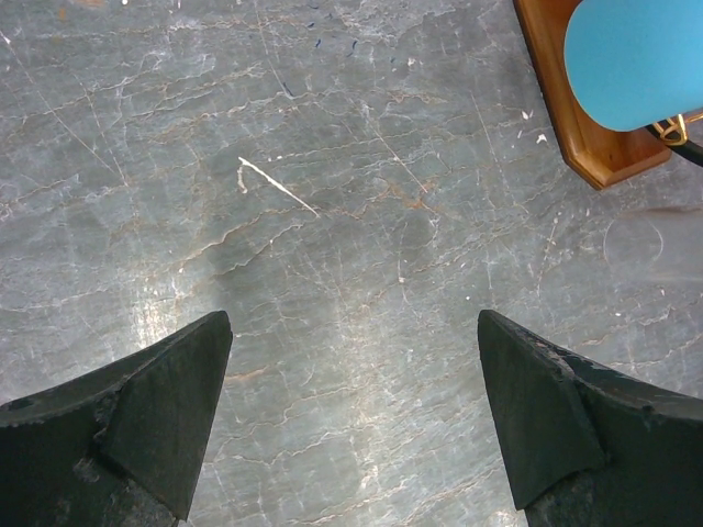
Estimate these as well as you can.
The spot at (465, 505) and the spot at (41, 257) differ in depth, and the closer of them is the spot at (41, 257).
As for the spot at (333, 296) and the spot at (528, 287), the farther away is the spot at (528, 287).
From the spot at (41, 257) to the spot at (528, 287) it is 36 centimetres.
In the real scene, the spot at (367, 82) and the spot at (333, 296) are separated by 16 centimetres, point to point.
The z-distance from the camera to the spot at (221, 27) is 29 centimetres.
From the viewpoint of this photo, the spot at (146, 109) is 28 centimetres away.
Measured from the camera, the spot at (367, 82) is 32 centimetres away.
